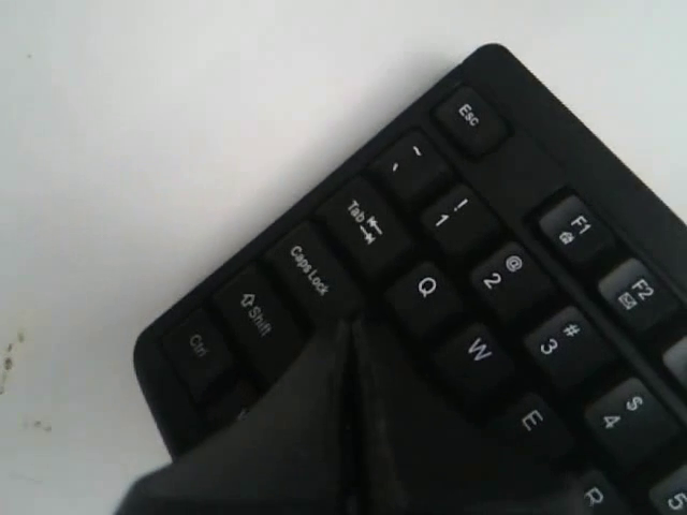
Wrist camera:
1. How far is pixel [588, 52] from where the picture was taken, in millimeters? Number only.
153
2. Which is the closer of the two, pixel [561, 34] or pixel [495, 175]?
pixel [495, 175]
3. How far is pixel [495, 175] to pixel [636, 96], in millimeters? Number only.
50
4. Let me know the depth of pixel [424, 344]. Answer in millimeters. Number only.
129
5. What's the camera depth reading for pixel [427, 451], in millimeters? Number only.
65
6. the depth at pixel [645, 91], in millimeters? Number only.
147
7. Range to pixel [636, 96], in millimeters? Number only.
147
